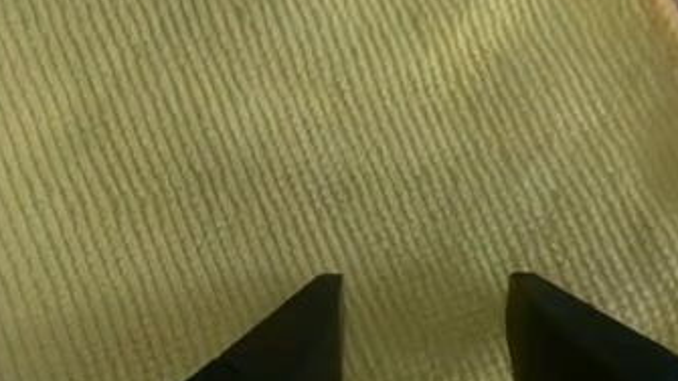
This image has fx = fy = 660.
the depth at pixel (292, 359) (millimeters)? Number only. 74
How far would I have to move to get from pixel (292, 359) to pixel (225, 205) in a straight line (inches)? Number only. 1.8
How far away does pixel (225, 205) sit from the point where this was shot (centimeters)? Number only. 11.5
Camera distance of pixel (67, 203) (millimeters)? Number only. 112
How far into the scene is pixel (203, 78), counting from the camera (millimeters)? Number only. 116
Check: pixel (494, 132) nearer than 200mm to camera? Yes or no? yes
